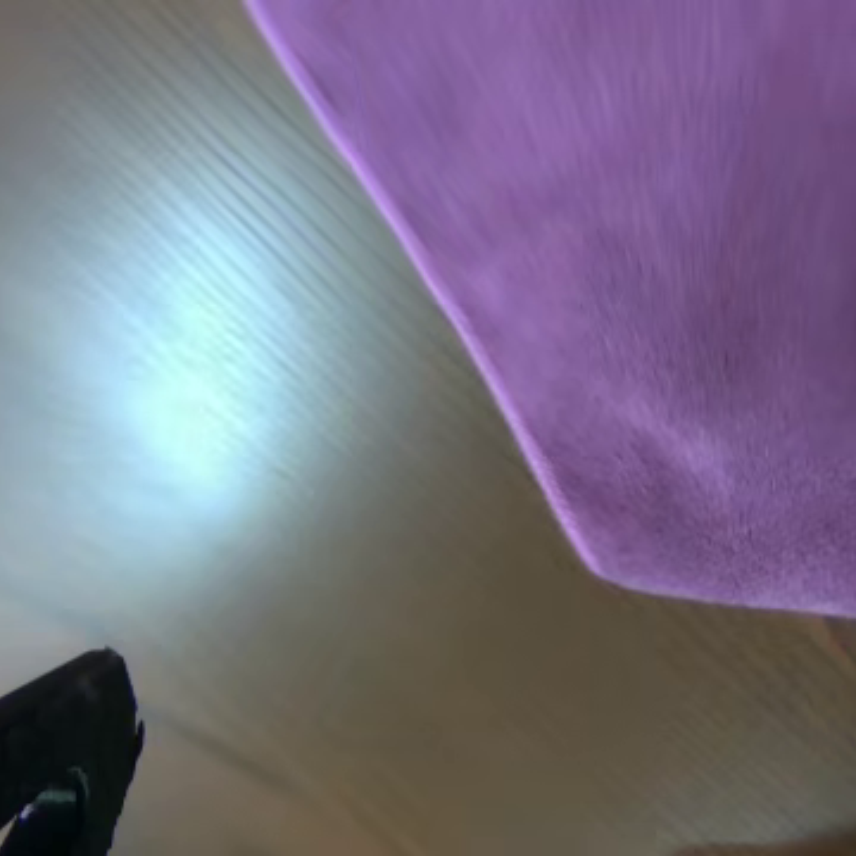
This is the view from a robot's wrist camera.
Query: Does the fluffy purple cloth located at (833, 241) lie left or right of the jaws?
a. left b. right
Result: b.
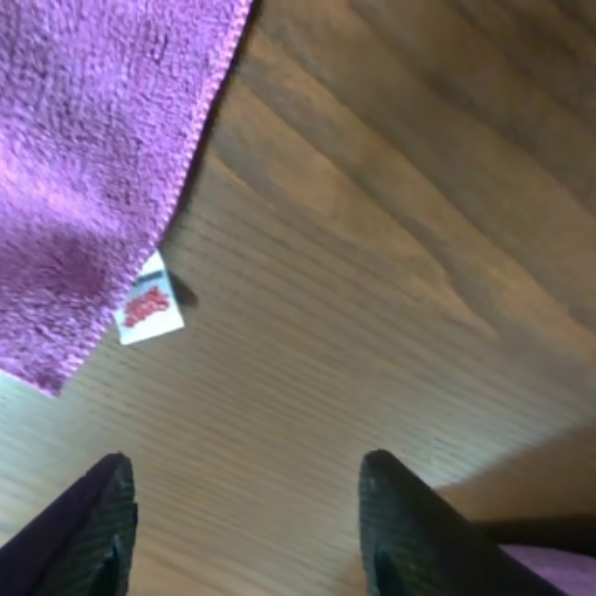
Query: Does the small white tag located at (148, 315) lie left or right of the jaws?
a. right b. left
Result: b.
